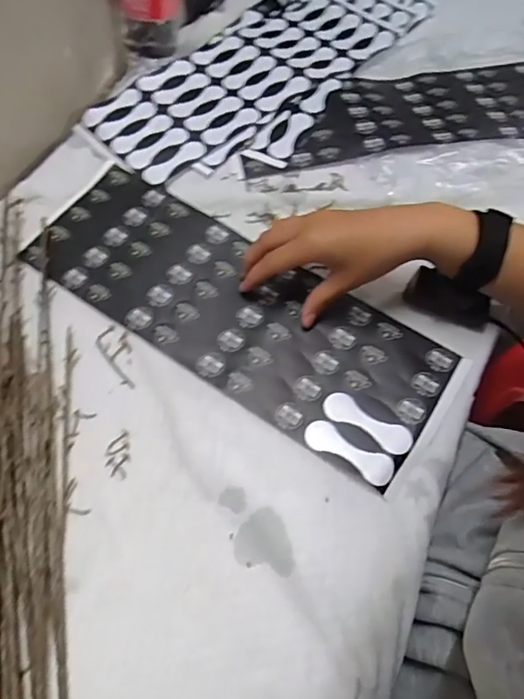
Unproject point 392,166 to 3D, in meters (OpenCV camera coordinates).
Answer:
(0.137, -0.191, 0.524)

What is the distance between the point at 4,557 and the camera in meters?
0.348

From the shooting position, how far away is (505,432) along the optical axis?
49.5cm

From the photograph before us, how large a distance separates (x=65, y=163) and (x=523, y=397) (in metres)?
0.722

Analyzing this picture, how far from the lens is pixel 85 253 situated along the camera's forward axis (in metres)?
0.476

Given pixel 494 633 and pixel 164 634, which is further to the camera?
pixel 164 634

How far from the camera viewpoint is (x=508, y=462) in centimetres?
46.4

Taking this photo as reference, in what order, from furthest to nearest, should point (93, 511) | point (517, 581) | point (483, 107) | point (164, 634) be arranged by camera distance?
point (483, 107), point (93, 511), point (164, 634), point (517, 581)

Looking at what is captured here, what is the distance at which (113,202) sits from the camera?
0.505 meters

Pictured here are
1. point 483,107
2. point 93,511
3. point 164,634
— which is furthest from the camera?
point 483,107

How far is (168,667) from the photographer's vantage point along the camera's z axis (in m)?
0.330

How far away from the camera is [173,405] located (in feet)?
1.341

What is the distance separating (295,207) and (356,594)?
1.156 ft

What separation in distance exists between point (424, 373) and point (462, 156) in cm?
24.8

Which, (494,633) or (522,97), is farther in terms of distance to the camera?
(522,97)

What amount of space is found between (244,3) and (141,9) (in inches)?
9.28

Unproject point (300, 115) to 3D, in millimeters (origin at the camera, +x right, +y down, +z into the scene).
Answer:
(43, -261, 559)

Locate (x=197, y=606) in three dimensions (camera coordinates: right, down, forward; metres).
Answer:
(-0.045, 0.178, 0.347)

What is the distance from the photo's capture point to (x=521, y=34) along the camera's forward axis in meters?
0.650

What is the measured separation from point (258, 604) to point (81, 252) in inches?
13.50

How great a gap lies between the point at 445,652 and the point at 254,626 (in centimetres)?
14.1

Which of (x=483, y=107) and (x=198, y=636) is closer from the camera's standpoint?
(x=198, y=636)

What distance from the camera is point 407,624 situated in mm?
358
